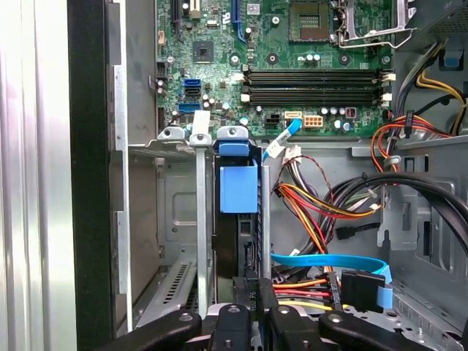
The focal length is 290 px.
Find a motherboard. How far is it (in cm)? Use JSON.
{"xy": [264, 63], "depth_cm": 29.8}
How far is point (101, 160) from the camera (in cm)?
14.6
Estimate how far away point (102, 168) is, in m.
0.146
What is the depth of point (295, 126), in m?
0.256
